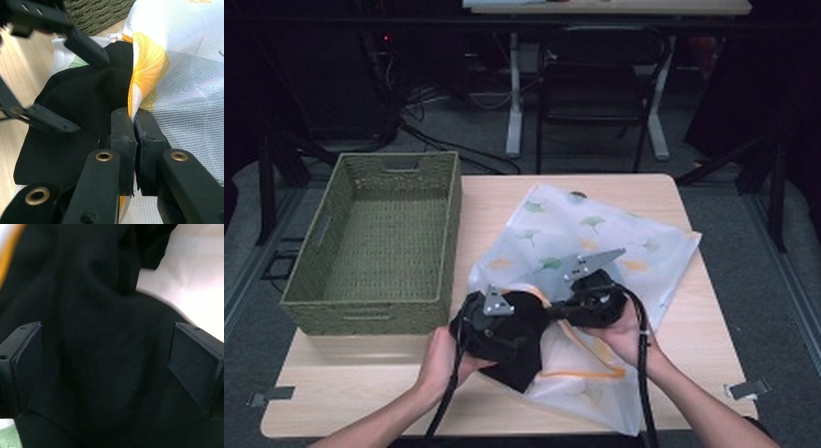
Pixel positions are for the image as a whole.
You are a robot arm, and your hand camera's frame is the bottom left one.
Give an estimate of the distance between the surface at 187,330 and the surface at 192,368. Use mm. Answer: Close to 18 millimetres.
Estimate depth: the surface at 187,330. Use mm. Answer: 97 millimetres.
Which is farther away in this picture, the surface at 192,368 or the surface at 1,241? Answer: I think the surface at 1,241.
Find the distance between the surface at 150,242 and the camera. Use mm. Answer: That's 207 millimetres.
Of the surface at 208,400 and the surface at 222,267, which has the smaller depth? Answer: Looks like the surface at 208,400.
